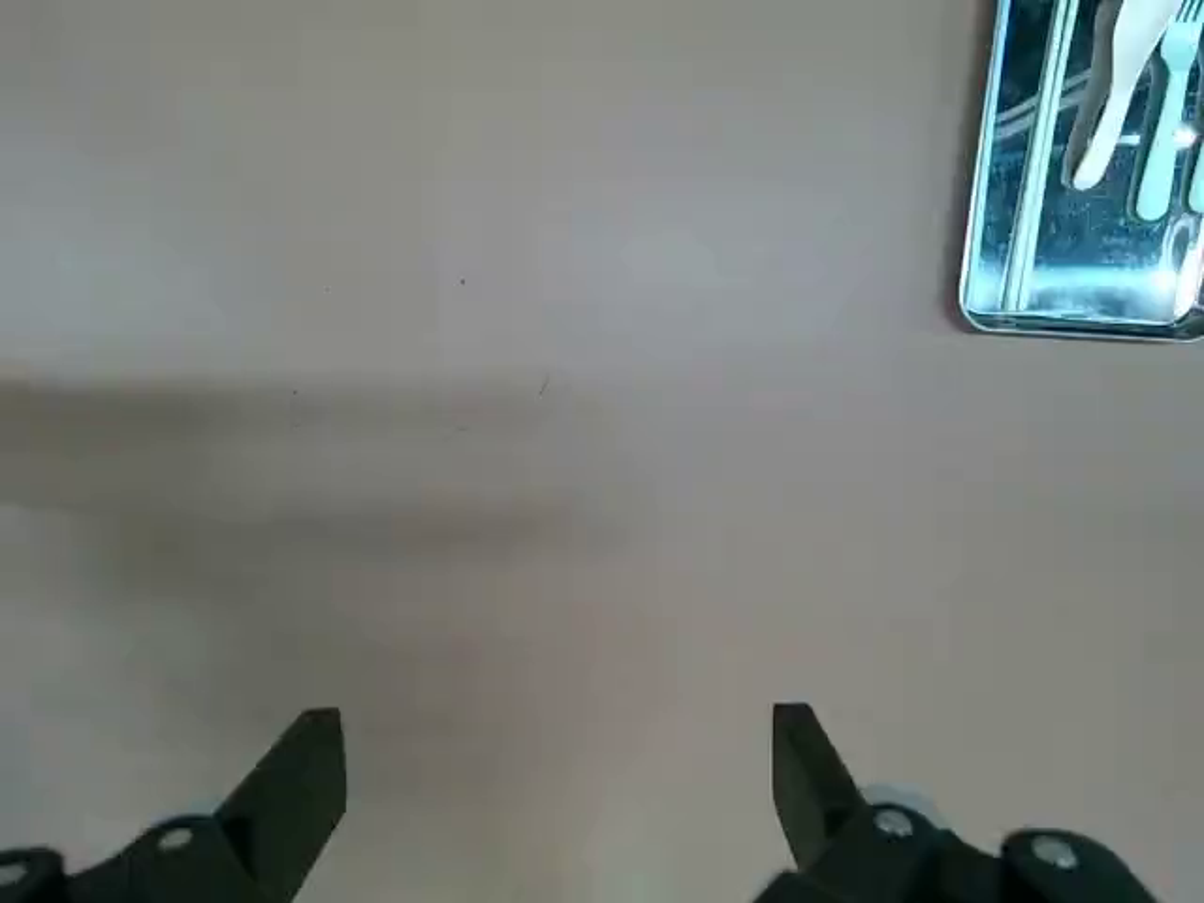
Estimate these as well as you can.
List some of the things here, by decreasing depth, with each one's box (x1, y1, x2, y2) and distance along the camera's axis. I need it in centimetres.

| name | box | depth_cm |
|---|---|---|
| clear plastic tray | [961, 0, 1204, 341] | 54.5 |
| light blue plastic fork | [1136, 0, 1204, 222] | 53.2 |

